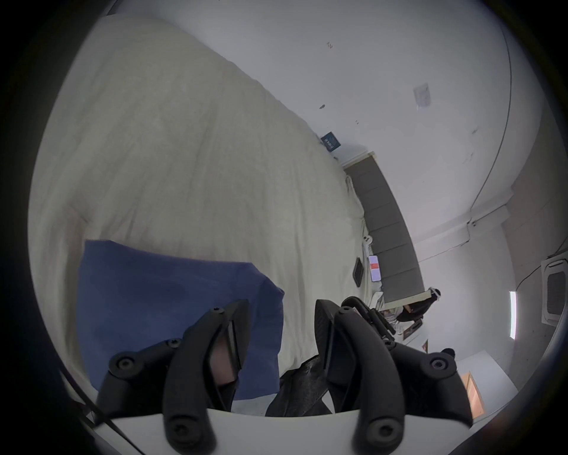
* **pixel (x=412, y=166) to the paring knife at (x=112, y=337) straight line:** can't see any paring knife
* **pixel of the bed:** (x=183, y=154)
